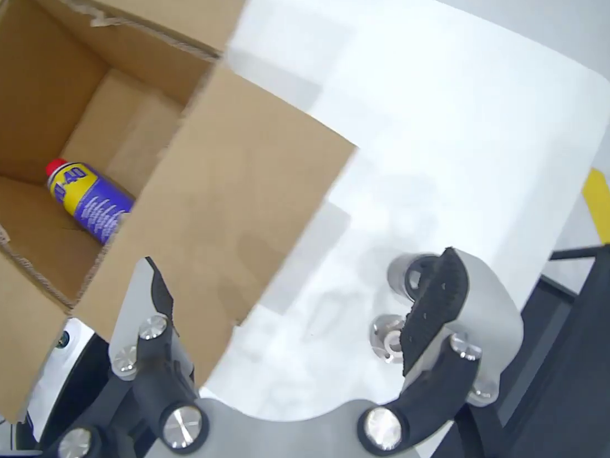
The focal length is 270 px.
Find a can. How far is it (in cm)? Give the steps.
Position in the image: (89, 199)
Opposite edges: (69, 214), (100, 175)
Size in pixels = sqrt((100 - 69)^2 + (214 - 175)^2) = 50 px
Physical size ≈ 6.1 cm
Distance = focal length * physical size / size in pixels = 270 * 6.1 / 50 = 32.9 cm
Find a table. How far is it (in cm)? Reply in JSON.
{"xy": [448, 128], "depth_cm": 31.2}
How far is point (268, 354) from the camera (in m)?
0.342
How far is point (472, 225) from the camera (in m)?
0.305
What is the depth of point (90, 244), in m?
0.314
